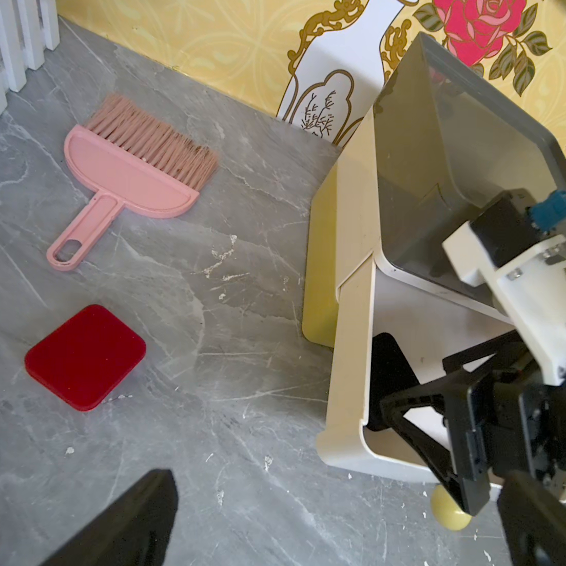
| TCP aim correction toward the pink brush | 0.19 m to the left, 0.04 m up |
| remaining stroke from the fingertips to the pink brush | 0.30 m |
